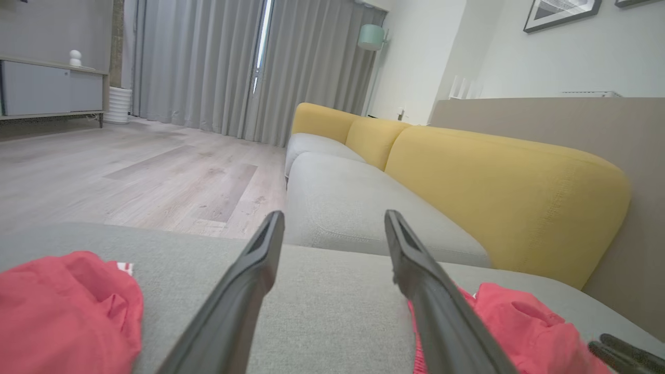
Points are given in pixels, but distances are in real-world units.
**Can you estimate how far the point at x=505, y=155 is from the point at x=303, y=25?**
3.19m.

**distance camera the point at x=303, y=25**
3.11m.

**Can you tell how far the point at x=194, y=159 is from the camera?**
1.99m.

**which one closer to camera, the point at x=505, y=155 or the point at x=306, y=35?**
The point at x=505, y=155.

